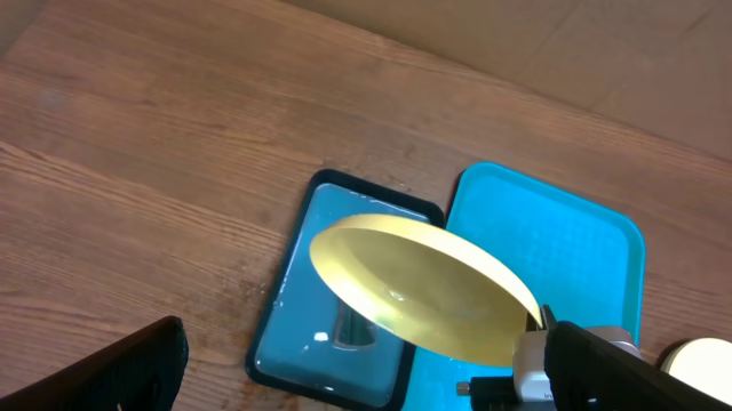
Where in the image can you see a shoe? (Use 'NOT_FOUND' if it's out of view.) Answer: NOT_FOUND
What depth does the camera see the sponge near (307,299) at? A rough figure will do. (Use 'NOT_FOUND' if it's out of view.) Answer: NOT_FOUND
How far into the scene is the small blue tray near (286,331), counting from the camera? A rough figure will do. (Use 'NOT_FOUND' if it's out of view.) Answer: ~454 millimeters.
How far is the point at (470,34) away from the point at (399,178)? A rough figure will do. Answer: ~259 millimeters.
